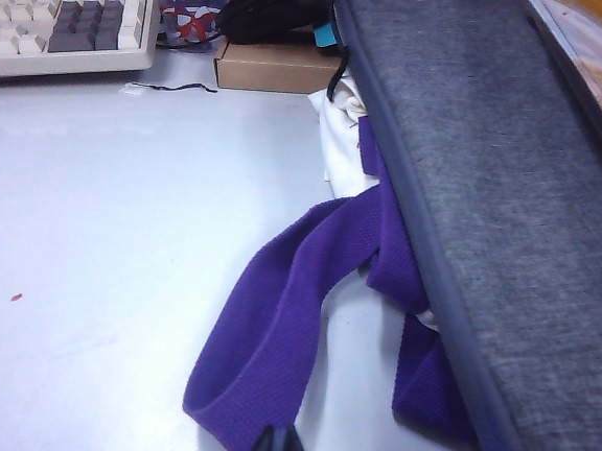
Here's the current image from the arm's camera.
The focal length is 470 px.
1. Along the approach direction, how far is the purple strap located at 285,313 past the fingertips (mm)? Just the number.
106
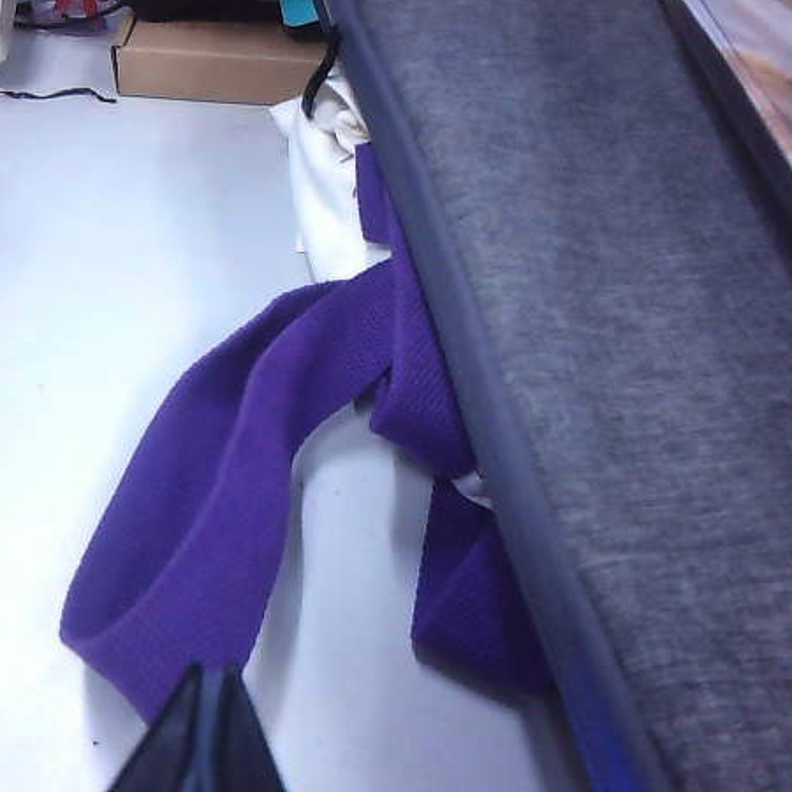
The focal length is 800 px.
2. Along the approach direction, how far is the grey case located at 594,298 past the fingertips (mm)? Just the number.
126
